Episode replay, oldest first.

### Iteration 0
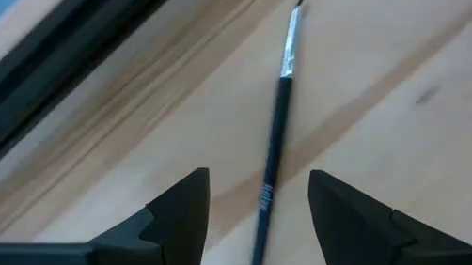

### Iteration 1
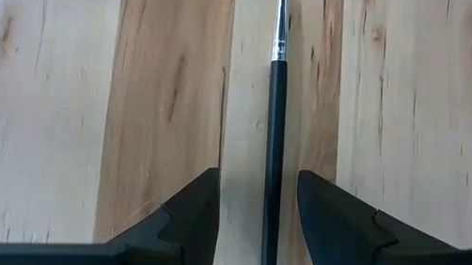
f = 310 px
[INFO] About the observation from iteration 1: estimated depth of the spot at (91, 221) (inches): 4
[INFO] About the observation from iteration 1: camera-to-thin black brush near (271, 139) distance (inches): 4
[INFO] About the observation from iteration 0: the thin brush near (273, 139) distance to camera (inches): 5
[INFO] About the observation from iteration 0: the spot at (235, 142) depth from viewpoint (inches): 5
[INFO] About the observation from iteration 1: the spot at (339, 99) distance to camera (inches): 5
